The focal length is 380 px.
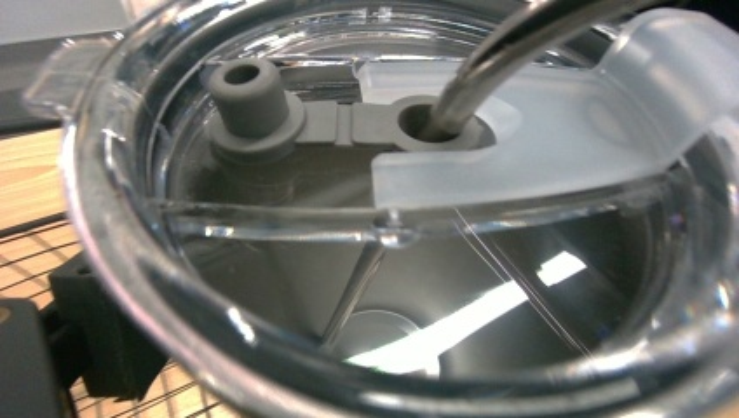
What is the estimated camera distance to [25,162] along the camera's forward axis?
9.62 inches

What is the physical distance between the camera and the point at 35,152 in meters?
0.251

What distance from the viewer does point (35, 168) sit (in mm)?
242
